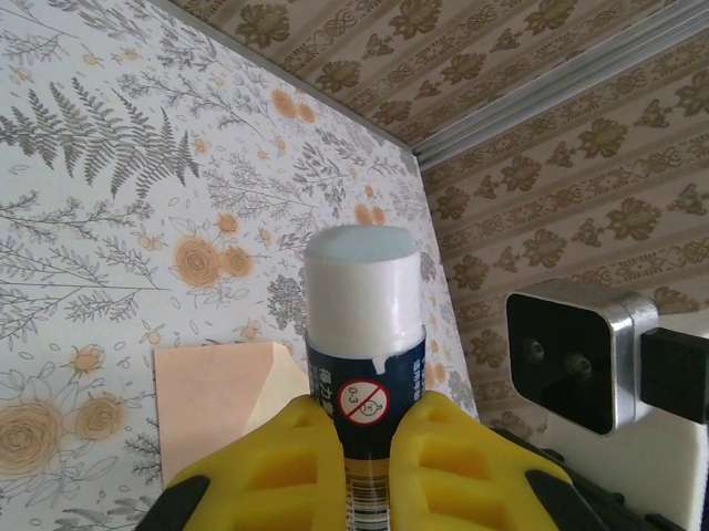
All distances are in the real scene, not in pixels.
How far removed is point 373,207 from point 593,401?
1.726ft

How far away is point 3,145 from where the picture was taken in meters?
0.285

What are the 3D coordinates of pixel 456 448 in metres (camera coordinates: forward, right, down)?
(0.071, 0.016, 0.030)

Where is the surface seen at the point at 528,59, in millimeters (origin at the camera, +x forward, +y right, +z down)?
(678, 271, -329)

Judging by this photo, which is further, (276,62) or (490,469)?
(276,62)

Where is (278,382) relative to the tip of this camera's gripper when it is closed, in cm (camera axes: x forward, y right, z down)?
(30.4, -7.5, 7.3)

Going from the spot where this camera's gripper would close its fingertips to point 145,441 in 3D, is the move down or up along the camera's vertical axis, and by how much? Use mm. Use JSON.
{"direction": "down", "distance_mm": 88}

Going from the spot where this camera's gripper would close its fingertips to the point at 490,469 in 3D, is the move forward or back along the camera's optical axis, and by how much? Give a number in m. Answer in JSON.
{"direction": "back", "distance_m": 0.025}

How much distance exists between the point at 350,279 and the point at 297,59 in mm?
595

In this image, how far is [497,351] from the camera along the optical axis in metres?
0.747

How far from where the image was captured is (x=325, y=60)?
0.603 meters

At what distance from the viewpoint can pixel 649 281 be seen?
623mm

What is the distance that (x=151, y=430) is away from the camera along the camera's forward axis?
302 millimetres

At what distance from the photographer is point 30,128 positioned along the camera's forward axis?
302 mm

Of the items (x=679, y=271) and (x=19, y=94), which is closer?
(x=19, y=94)

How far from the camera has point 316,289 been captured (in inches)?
3.16

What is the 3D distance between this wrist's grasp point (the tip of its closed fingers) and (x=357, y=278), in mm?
37

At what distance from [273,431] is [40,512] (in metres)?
0.259

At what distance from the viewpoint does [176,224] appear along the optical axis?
37.0 centimetres

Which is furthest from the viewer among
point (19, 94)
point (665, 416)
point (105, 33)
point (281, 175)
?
point (281, 175)

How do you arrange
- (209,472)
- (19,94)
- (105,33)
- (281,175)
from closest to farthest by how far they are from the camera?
(209,472) < (19,94) < (105,33) < (281,175)

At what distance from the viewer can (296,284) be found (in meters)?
0.462

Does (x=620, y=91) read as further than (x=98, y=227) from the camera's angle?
Yes

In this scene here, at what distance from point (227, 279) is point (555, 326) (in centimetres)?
31.3

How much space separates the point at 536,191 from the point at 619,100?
0.602 ft

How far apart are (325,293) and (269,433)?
0.088ft

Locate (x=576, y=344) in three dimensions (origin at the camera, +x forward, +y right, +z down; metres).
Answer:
(0.135, 0.068, 0.025)
